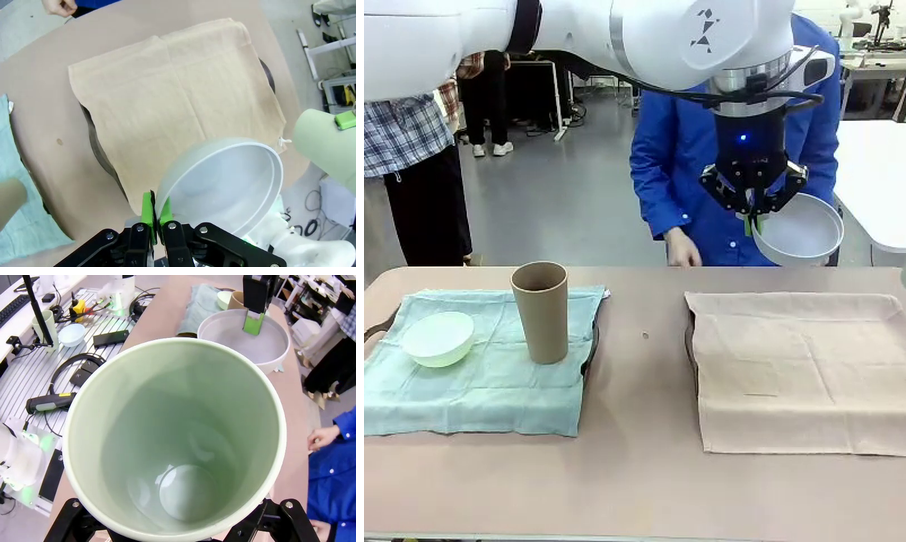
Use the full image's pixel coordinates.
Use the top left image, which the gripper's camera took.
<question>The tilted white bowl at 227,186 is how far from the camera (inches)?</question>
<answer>~6.5in</answer>
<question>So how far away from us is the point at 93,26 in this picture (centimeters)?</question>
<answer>~36.9cm</answer>
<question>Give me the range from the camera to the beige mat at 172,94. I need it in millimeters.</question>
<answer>~412mm</answer>
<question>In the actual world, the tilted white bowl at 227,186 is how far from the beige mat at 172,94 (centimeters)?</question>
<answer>~28.4cm</answer>
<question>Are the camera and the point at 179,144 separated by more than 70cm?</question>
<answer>no</answer>
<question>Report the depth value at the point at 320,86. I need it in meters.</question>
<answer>~1.565m</answer>
